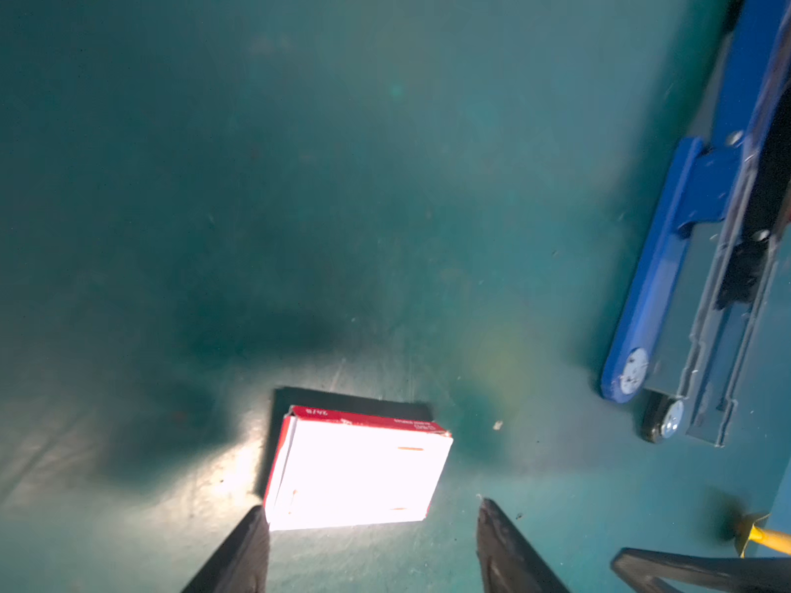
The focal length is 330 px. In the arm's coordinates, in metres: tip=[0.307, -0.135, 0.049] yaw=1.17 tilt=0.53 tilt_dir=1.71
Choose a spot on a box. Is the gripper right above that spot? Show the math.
Box: at (355, 468)
Going straight down, the gripper lands at: (334, 457)
Gap right in the image ~ 0.009 m
Gap up in the image ~ -0.007 m
Image right, in the arm's axes = (cos(yaw), sin(yaw)) = (cos(1.17), sin(1.17)) = (0.390, 0.921)
Image up, in the arm's axes = (-sin(yaw), cos(yaw)) = (-0.921, 0.390)
Move = gap right * image right + gap up * image up = 0.009 * (0.390, 0.921) + (-0.007) * (-0.921, 0.390) = (0.010, 0.006) m
Target = tip + move = (0.307, -0.135) + (0.010, 0.006) = (0.317, -0.129) m
Length of the move = sqrt(0.010**2 + 0.006**2) = 0.012 m
Lined up (within 0.02 m)? 0.012 < 0.02, so yes
